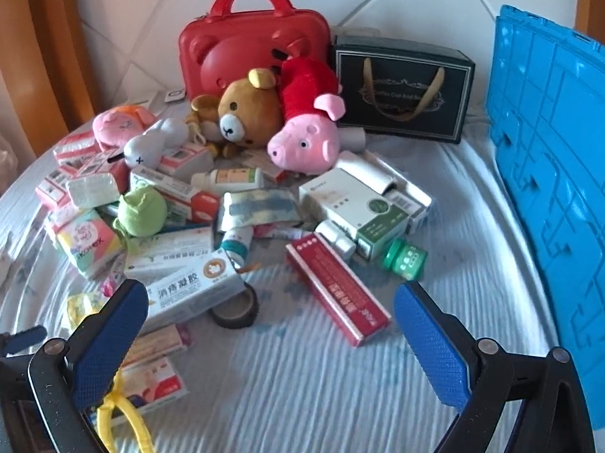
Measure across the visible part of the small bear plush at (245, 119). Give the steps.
Physical size ≈ 11.9 cm
Edge pixels: (228, 85), (259, 148)
Size in pixels = √((259 − 228)² + (148 − 85)²) = 70 px
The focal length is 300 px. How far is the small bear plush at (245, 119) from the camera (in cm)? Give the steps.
Distance from the camera = focal length × physical size ÷ size in pixels = 300 × 11.9 ÷ 70 = 51.0 cm
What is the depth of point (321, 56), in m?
0.496
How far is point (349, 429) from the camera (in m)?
0.207
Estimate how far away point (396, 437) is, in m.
0.191
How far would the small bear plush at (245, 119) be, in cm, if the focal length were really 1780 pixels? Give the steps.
Distance from the camera = focal length × physical size ÷ size in pixels = 1780 × 11.9 ÷ 70 = 302.6 cm
